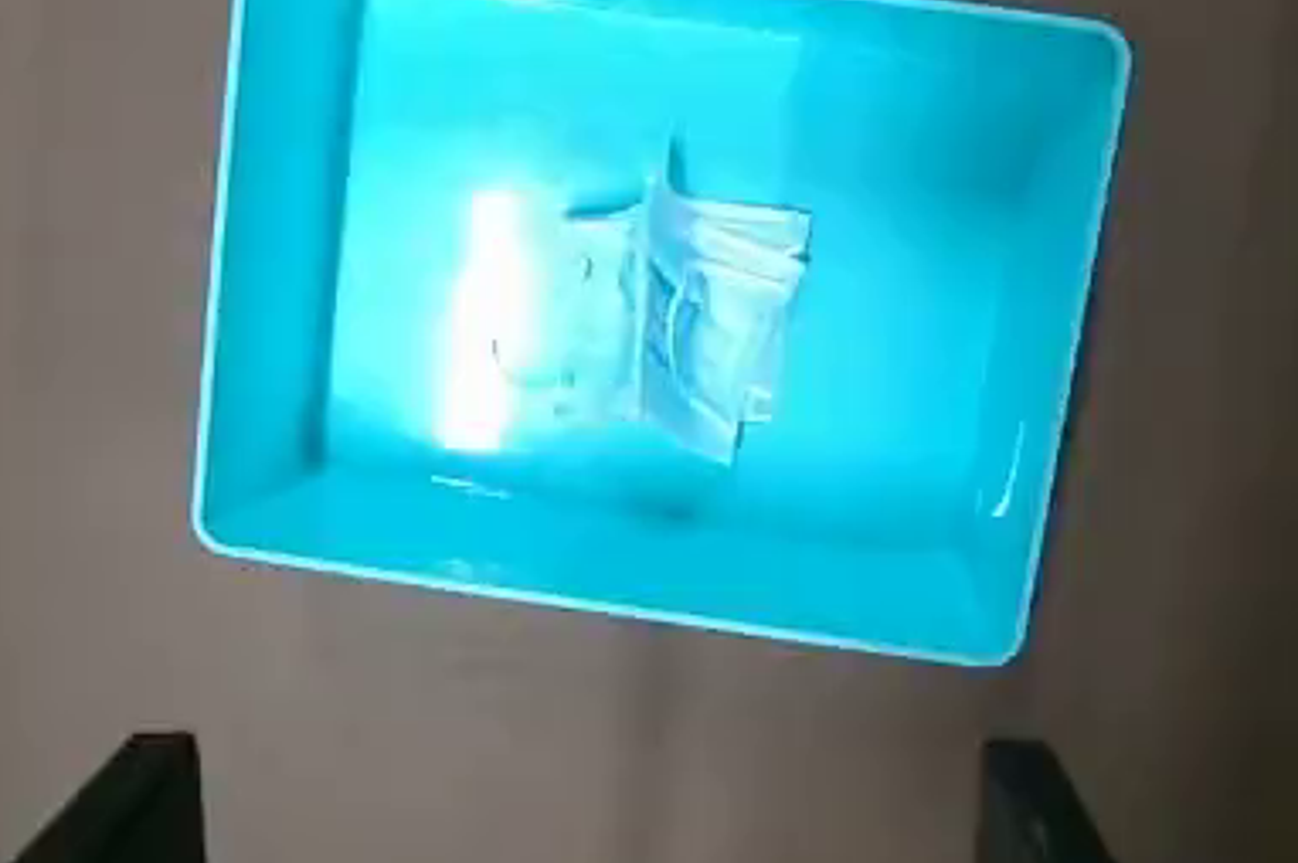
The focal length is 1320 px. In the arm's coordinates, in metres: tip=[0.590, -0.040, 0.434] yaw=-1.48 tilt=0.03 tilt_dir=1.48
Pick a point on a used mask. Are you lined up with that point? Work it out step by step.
Used mask: pixel (705, 314)
Going straight down, the gripper lands at: (699, 329)
Error right in the picture ≈ 0.003 m
Error up in the picture ≈ 0.006 m
Picture right, in the arm's axes = (cos(yaw), sin(yaw)) = (cos(-1.48), sin(-1.48)) = (0.091, -0.996)
Picture up, in the arm's axes = (-sin(yaw), cos(yaw)) = (0.996, 0.091)
Move = error right × picture right + error up × picture up = 0.003 × (0.091, -0.996) + 0.006 × (0.996, 0.091) = (0.006, -0.002) m
New position = tip + move = (0.590, -0.040) + (0.006, -0.002) = (0.596, -0.042) m
Distance to move = √(0.006² + (-0.002)²) = 0.006 m
Lined up (within 0.02 m)? 0.006 < 0.02, so yes
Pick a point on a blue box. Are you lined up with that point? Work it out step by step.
Blue box: pixel (657, 514)
Going straight down, the gripper lands at: (699, 329)
Error right in the picture ≈ -0.019 m
Error up in the picture ≈ -0.086 m
Picture right, in the arm's axes = (cos(yaw), sin(yaw)) = (cos(-1.48), sin(-1.48)) = (0.091, -0.996)
Picture up, in the arm's axes = (-sin(yaw), cos(yaw)) = (0.996, 0.091)
Move = error right × picture right + error up × picture up = -0.019 × (0.091, -0.996) + (-0.086) × (0.996, 0.091) = (-0.087, 0.011) m
New position = tip + move = (0.590, -0.040) + (-0.087, 0.011) = (0.503, -0.029) m
Distance to move = √((-0.087)² + 0.011²) = 0.088 m
Lined up (within 0.02 m)? 0.088 ≥ 0.02, so no
